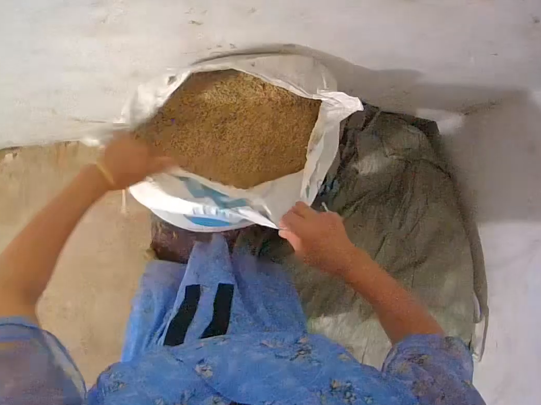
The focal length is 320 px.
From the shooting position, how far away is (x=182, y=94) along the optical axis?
0.537 meters

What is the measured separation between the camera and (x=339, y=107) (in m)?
0.531

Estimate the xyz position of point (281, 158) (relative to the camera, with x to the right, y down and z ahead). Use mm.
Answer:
(21, -81, 582)

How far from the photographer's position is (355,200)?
1.060 metres

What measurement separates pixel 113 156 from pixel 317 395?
395mm

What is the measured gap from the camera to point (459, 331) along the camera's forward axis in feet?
2.672

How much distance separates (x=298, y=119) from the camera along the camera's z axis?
22.93 inches

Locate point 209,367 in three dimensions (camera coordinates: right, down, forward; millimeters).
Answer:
(-47, 140, 241)

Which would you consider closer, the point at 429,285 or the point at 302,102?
the point at 302,102

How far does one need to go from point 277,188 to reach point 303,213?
122 mm

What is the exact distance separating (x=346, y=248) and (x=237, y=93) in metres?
0.328

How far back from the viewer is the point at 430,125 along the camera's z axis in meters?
1.078

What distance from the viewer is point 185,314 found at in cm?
52.5

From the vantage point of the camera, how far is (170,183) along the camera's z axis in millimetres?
474

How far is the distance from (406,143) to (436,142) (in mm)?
136

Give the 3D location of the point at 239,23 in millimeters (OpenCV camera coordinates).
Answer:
(-42, -298, 472)

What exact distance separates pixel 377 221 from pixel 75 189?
2.987 feet

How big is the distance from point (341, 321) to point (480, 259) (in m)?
0.518

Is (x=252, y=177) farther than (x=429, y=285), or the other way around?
(x=429, y=285)

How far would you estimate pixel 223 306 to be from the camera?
21.14 inches
